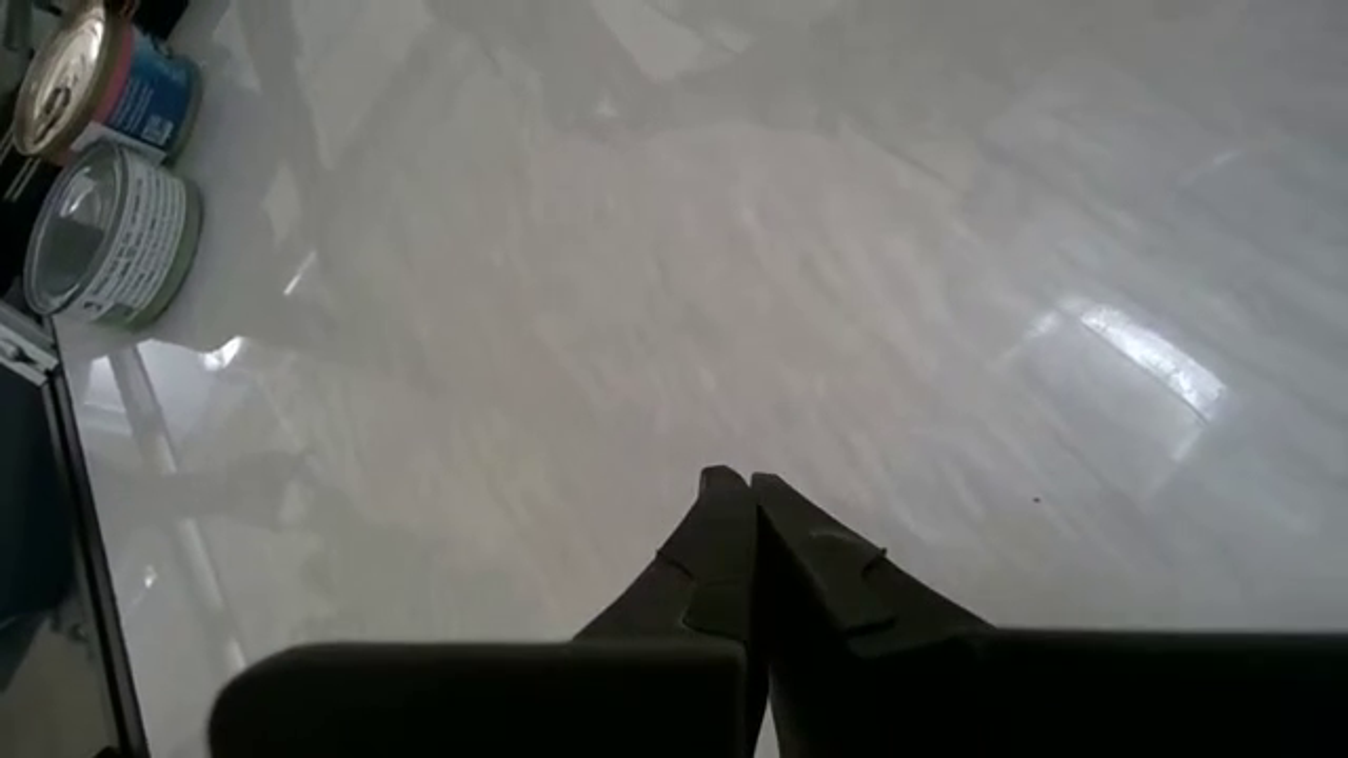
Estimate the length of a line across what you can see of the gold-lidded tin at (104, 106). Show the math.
Real span ~ 7.5 cm
Edge pixels: (66, 162), (152, 38)
Span in the image = sqrt((152 - 66)**2 + (162 - 38)**2) = 151 px
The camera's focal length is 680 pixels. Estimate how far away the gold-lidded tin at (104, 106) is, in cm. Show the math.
Distance from the camera = focal length * real span / span in the image = 680 * 7.5 / 151 = 33.8 cm
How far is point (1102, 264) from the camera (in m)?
0.137
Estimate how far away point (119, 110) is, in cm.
32.8
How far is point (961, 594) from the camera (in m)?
0.136
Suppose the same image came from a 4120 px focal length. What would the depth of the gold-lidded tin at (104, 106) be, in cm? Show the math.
Distance from the camera = focal length * real span / span in the image = 4120 * 7.5 / 151 = 204.6 cm
